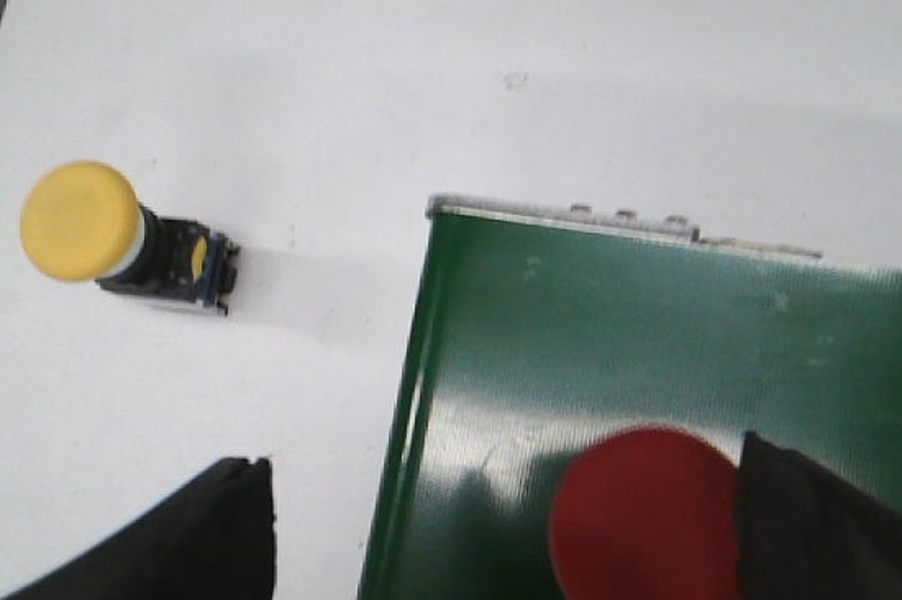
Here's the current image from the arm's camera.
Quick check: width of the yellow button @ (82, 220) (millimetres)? 39mm
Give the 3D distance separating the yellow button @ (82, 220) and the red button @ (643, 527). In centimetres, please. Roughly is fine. 20cm
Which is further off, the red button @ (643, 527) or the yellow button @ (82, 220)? The yellow button
